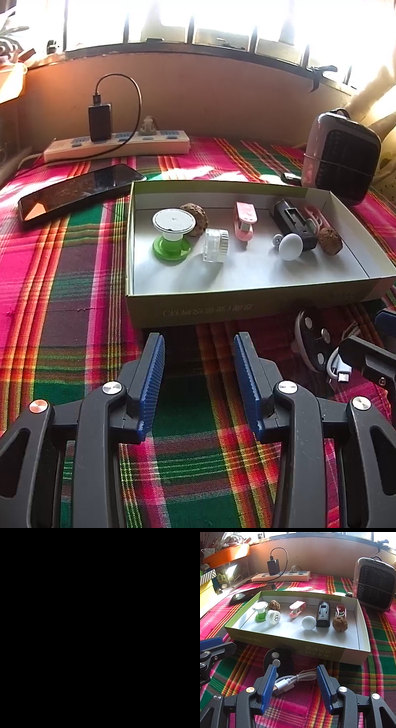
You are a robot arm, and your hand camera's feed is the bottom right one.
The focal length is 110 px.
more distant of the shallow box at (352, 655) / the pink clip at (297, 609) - The pink clip.
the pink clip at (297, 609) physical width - 0.03 metres.
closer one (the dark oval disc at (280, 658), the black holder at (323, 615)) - The dark oval disc.
